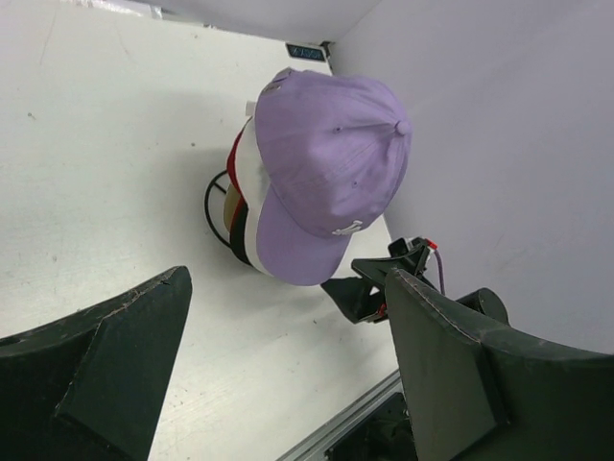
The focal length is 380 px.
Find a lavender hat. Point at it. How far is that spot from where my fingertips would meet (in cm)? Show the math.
Where the fingertips would meet: pixel (286, 276), depth ~ 14.9 cm
Lavender hat: pixel (333, 134), depth ~ 35.9 cm
Ahead = object depth - fingertip depth = 35.9 - 14.9 = 21.0 cm
Right of the fingertips ~ 3.7 cm
Down from the fingertips ~ -11.1 cm
Straight-line distance = sqrt(ahead**2 + right**2 + down**2) = sqrt(21.0**2 + 3.7**2 + (-11.1)**2) = 24.0 cm
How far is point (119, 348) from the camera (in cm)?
9.3
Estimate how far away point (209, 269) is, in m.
0.547
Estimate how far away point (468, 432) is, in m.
0.075
